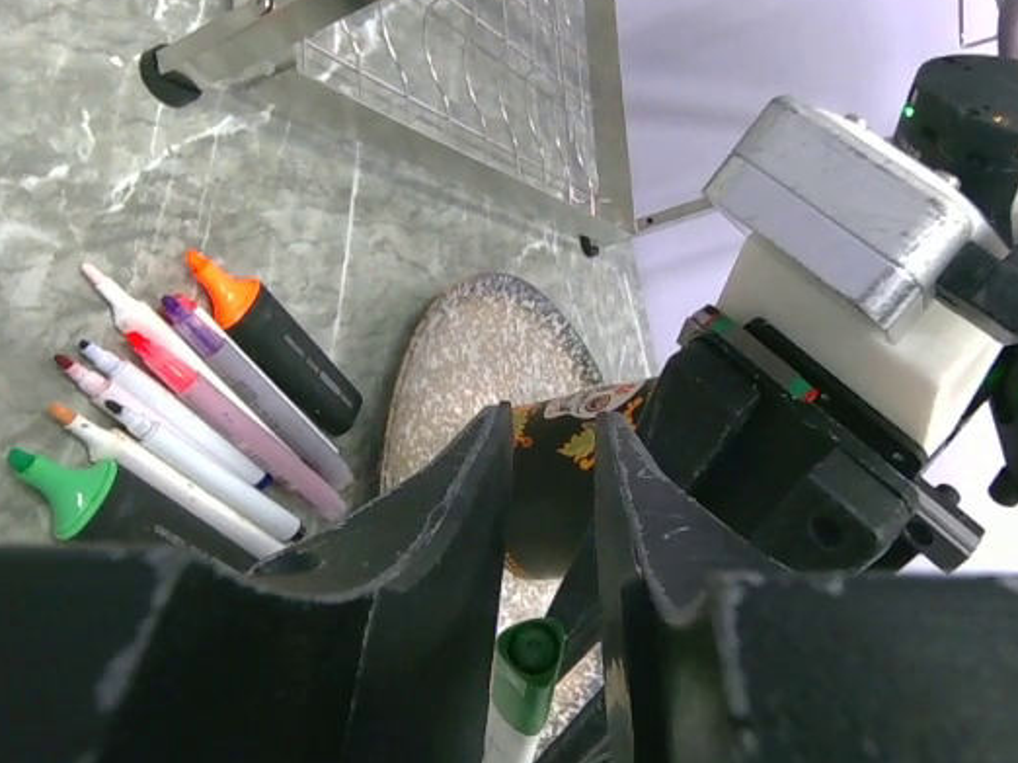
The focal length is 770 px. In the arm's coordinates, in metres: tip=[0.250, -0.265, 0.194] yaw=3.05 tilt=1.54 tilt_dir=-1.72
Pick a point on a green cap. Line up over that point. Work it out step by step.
Green cap: pixel (73, 490)
Spot straight below the gripper: (554, 425)
Offset right in the image ~ 0.003 m
Offset up in the image ~ 0.017 m (measured in the arm's xy plane; from this camera angle, the point appears below the landing spot)
Image right, in the arm's axes = (cos(yaw), sin(yaw)) = (cos(3.05), sin(3.05)) = (-0.996, 0.091)
Image up, in the arm's axes = (-sin(yaw), cos(yaw)) = (-0.091, -0.996)
Move = offset right * image right + offset up * image up = 0.003 * (-0.996, 0.091) + 0.017 * (-0.091, -0.996) = (-0.005, -0.017) m
New position = tip + move = (0.250, -0.265) + (-0.005, -0.017) = (0.245, -0.282) m
Distance to move = sqrt((-0.005)**2 + (-0.017)**2) = 0.018 m
Lined up before the move (within 0.02 m)? 0.018 < 0.02, so yes
